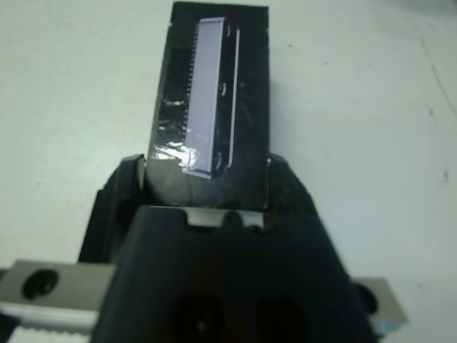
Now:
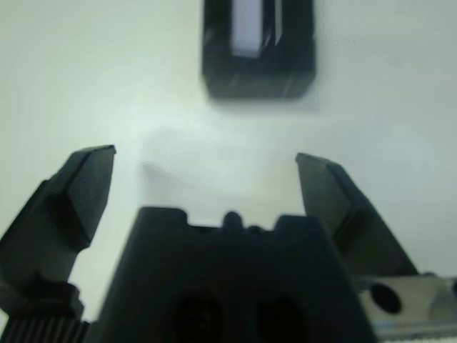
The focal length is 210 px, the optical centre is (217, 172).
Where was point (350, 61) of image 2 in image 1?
[294, 148]
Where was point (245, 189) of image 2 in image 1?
hidden
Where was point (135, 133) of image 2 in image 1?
[81, 195]
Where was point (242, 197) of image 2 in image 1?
hidden
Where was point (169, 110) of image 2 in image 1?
hidden
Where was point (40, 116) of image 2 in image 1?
out of view
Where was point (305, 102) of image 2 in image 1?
hidden
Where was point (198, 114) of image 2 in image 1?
hidden
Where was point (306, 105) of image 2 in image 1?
hidden
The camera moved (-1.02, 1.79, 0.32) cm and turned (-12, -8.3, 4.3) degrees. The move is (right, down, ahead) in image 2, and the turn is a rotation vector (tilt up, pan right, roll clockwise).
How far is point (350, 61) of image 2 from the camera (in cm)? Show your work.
Same point in image 1: (294, 148)
Lens distortion: small
With the camera's turn undone = (294, 148) rotated by (12, 8.3, -4.3) degrees = (332, 90)
Parallax in y = 90 - 61 = 29 px
Pixels from centre = 90 - 172 = -82 px
Depth = (focal length · move down - pixels from centre · move ahead) / parallax = (210 · 1.79 - (-82) · 0.32) / 29 = (375.9 - (-26.24)) / 29 = 402.14 / 29 = 13.9 cm
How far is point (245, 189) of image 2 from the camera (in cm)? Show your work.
Same point in image 1: hidden, so can't triangulate
Estimated depth ≈ 13.3 cm
